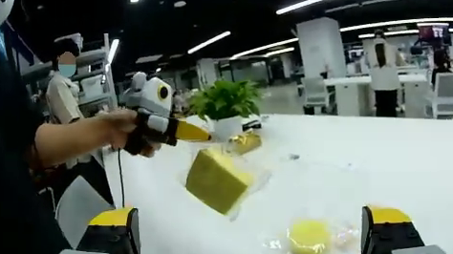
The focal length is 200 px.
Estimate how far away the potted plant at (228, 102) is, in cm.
100.0
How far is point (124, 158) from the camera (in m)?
1.058
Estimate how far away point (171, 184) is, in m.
0.663
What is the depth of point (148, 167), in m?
0.860
